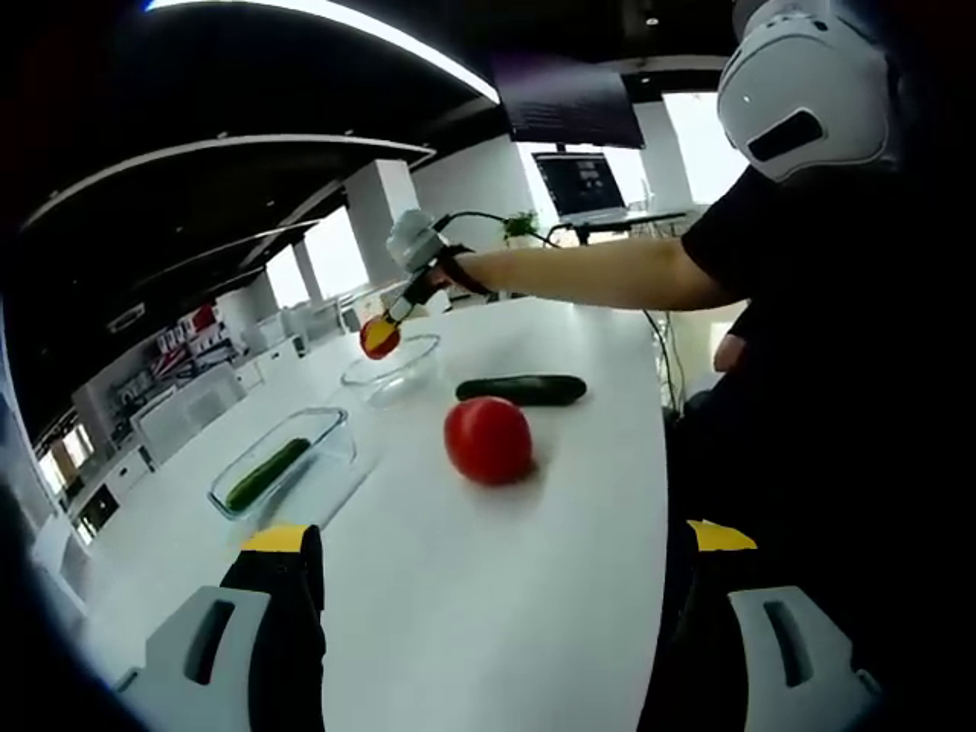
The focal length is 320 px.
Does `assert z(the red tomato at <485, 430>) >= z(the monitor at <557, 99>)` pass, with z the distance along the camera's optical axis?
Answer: no
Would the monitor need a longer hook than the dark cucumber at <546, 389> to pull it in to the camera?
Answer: yes
